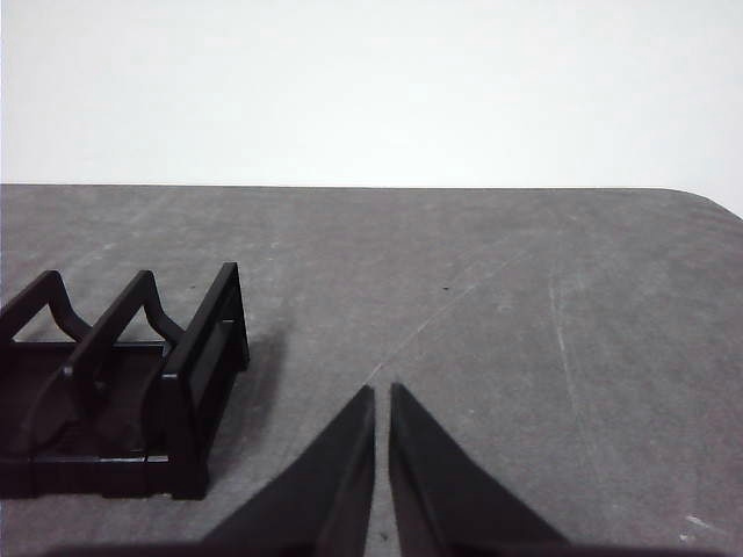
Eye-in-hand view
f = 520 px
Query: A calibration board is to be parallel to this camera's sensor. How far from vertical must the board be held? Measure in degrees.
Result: 28
